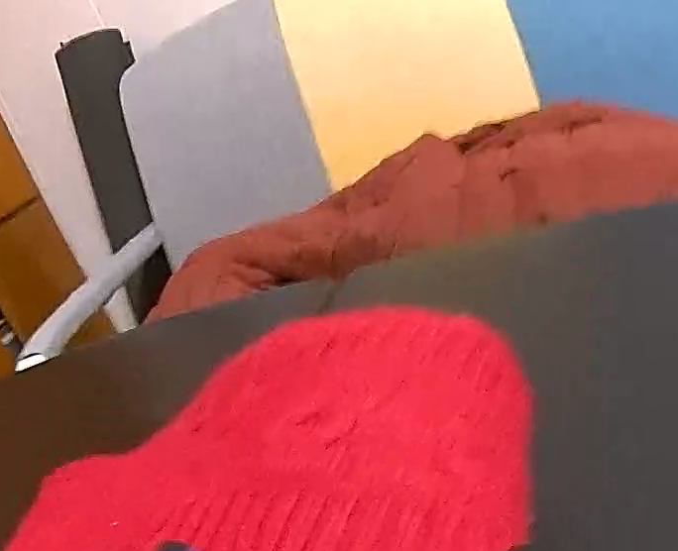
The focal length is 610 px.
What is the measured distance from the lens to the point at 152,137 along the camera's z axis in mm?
1180

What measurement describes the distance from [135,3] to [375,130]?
0.732 m

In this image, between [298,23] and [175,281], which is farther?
[298,23]

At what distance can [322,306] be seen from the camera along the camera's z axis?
51.9 centimetres

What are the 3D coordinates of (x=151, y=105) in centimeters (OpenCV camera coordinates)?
(-37.5, -35.5, 116.8)

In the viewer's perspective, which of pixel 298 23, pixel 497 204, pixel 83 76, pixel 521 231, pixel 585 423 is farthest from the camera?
pixel 83 76

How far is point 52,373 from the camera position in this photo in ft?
2.174

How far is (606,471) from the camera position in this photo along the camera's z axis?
0.824 feet

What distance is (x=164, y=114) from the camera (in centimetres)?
115.9

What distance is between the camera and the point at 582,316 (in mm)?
366

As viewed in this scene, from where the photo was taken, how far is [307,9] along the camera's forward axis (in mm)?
1023

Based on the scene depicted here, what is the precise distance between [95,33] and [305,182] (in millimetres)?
665

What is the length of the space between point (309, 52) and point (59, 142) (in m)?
0.845

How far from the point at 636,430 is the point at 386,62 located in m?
0.860

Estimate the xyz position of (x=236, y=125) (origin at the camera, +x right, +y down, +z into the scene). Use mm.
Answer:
(-189, -285, 1112)

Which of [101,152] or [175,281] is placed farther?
[101,152]

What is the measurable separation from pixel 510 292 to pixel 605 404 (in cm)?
14.6

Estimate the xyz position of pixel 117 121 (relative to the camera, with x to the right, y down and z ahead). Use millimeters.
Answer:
(-486, -358, 1272)

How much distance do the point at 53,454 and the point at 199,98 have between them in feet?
2.689

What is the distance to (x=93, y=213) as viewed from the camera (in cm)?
159.7

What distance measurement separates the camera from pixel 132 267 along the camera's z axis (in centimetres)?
112.6

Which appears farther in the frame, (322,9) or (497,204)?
(322,9)

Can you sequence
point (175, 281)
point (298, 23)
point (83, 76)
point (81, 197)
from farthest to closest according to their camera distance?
point (81, 197) → point (83, 76) → point (298, 23) → point (175, 281)
